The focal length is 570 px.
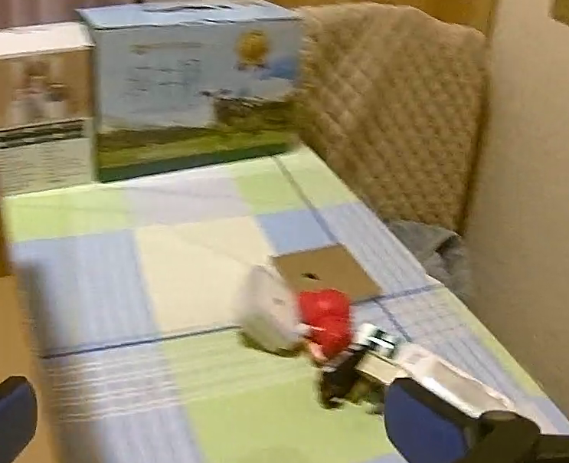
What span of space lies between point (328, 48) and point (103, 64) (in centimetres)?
38.6

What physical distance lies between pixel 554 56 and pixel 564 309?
0.467m

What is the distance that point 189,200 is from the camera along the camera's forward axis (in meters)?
0.687

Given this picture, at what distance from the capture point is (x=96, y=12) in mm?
651

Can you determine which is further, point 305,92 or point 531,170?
point 531,170

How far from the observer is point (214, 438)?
41.2 cm

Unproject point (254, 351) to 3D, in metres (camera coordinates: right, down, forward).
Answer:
(-0.025, 0.105, 0.497)

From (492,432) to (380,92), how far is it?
90.0 cm

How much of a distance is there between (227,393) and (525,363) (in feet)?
2.830

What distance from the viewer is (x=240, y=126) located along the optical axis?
0.757 metres

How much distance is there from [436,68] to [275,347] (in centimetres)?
67.4

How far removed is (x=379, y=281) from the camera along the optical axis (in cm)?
60.5

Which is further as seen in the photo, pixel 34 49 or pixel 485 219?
pixel 485 219

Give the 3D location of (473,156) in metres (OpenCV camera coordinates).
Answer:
(0.406, -0.159, 1.173)

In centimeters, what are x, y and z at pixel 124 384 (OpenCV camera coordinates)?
(-12.9, 12.5, 44.2)

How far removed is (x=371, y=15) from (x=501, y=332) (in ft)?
2.312

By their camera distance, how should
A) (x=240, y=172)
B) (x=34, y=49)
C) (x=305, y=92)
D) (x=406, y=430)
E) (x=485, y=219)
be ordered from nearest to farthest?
(x=406, y=430) → (x=34, y=49) → (x=240, y=172) → (x=305, y=92) → (x=485, y=219)

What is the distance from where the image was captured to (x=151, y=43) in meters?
0.629

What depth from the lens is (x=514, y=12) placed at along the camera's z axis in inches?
39.32

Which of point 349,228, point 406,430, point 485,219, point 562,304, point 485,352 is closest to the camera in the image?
point 406,430

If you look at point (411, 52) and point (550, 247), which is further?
point (550, 247)

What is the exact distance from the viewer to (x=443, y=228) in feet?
3.490

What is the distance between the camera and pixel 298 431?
1.402ft
